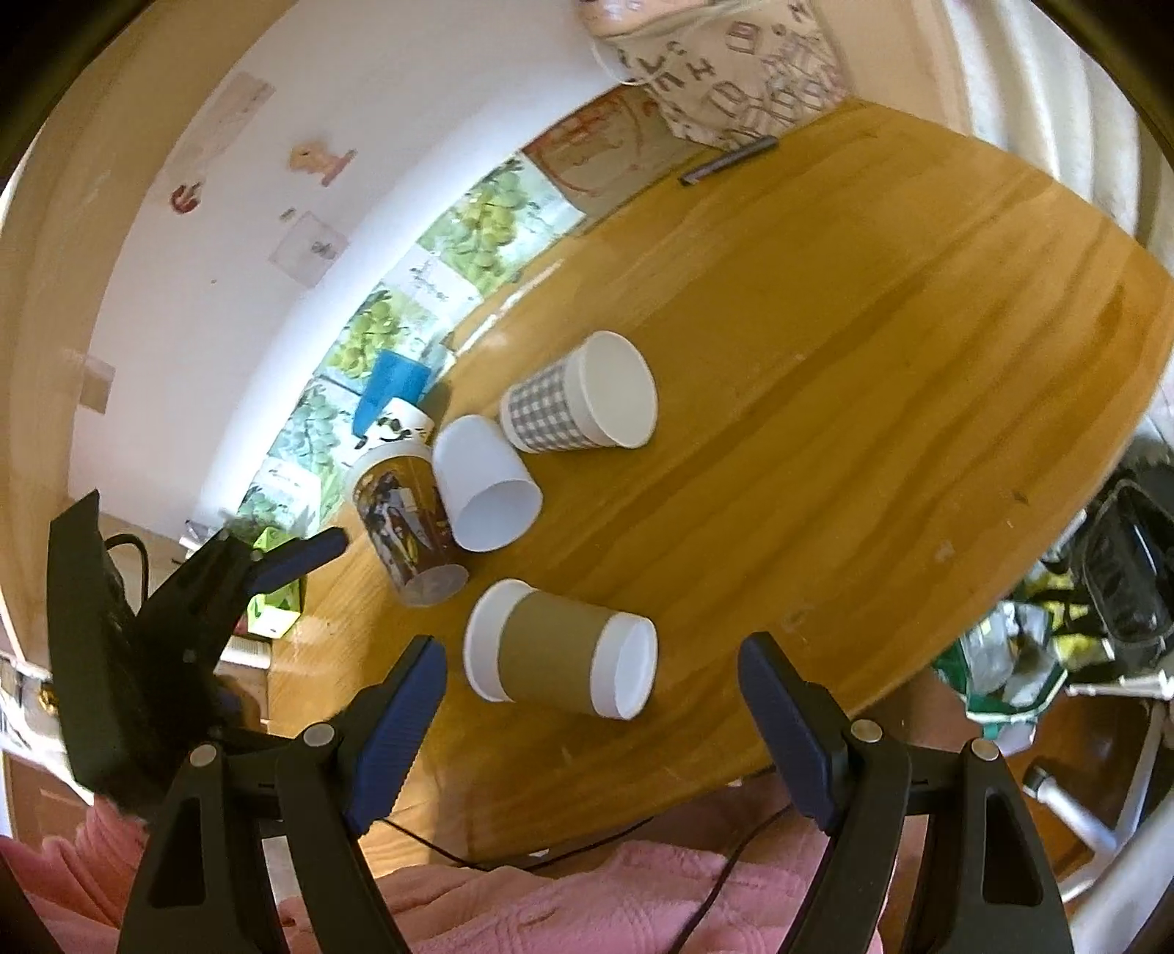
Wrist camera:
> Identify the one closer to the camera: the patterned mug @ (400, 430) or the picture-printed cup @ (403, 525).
The picture-printed cup
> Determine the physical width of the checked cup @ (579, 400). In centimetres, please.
6 cm
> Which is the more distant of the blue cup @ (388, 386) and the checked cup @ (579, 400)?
The blue cup
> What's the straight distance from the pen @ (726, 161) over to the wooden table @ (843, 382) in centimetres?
28 cm
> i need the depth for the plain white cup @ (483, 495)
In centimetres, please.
28 cm
